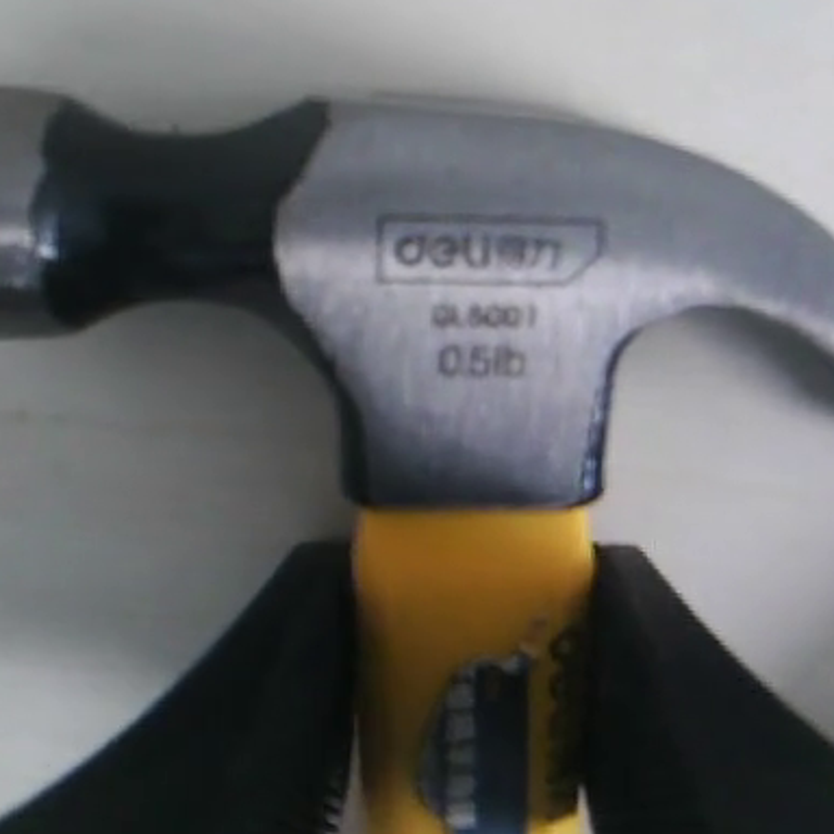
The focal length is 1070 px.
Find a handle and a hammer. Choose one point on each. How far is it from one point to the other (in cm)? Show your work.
Handle: pixel (470, 596), depth: about 10.2 cm
Hammer: pixel (463, 263), depth: about 9.3 cm
Offset across the image: about 3.1 cm
Depth offset = 10.2 - 9.3 = 0.9 cm
Distance = sqrt(offset across the image^2 + depth offset^2) = sqrt(3.1^2 + 0.9^2) = 3.2 cm
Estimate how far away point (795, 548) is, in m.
0.129
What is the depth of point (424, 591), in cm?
10.2
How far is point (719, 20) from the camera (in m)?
0.114
